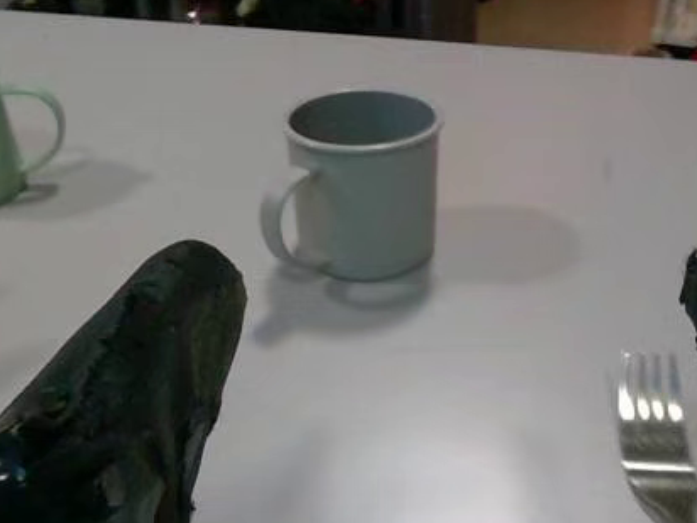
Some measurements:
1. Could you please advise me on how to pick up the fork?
Grip it by its handle and keep clear of the pointed tines.
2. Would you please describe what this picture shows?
A pale grey-green mug stands on a white surface with a metal fork to the right, part of a green object with a handle to the left, and dark gripper fingers at the edges.
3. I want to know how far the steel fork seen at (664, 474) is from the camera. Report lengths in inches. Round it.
10 inches
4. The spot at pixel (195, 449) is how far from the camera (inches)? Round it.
3 inches
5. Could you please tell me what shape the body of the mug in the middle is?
Its body is roughly cylindrical, with a round open top.
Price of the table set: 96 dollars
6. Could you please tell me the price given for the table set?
96 dollars
